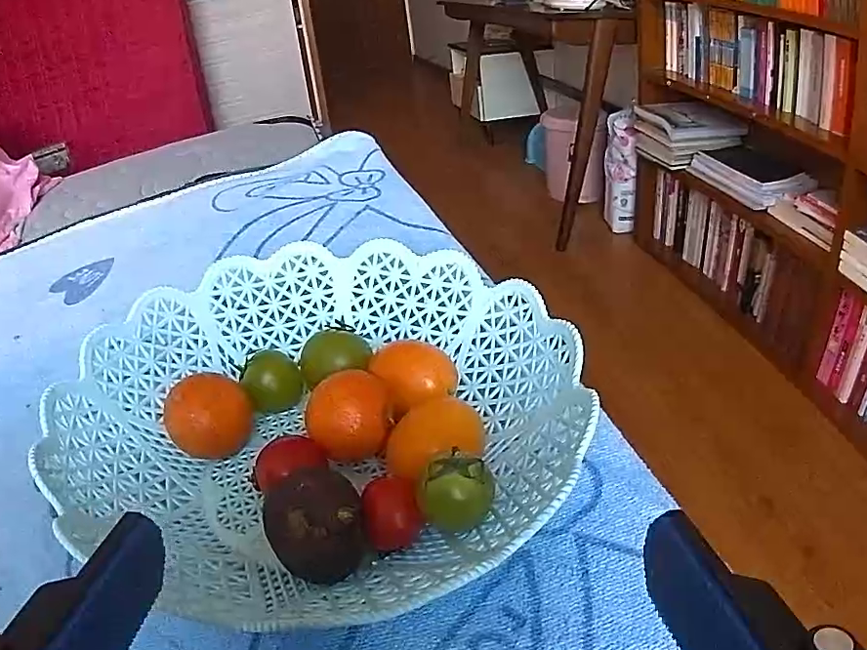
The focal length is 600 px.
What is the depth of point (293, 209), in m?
0.478
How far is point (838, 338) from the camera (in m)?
1.082
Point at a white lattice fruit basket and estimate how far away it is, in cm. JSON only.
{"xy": [103, 458], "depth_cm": 22.1}
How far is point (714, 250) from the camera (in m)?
1.517
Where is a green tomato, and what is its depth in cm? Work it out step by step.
Pixel: (332, 351)
Edge pixels: (300, 364), (366, 342)
Size in the image = sqrt((366 - 300)^2 + (364 - 342)^2) = 70 px
Physical size ≈ 3.2 cm
Depth = focal length * physical size / size in the image = 600 * 3.2 / 70 = 27.4 cm
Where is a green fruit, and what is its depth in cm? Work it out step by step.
Pixel: (271, 378)
Edge pixels: (255, 354), (289, 408)
Size in the image = sqrt((289 - 255)^2 + (408 - 354)^2) = 64 px
Physical size ≈ 3.0 cm
Depth = focal length * physical size / size in the image = 600 * 3.0 / 64 = 28.1 cm
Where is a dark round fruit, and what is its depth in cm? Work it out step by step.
Pixel: (315, 532)
Edge pixels: (306, 469), (322, 584)
Size in the image = sqrt((322 - 306)^2 + (584 - 469)^2) = 116 px
Physical size ≈ 4.1 cm
Depth = focal length * physical size / size in the image = 600 * 4.1 / 116 = 21.2 cm
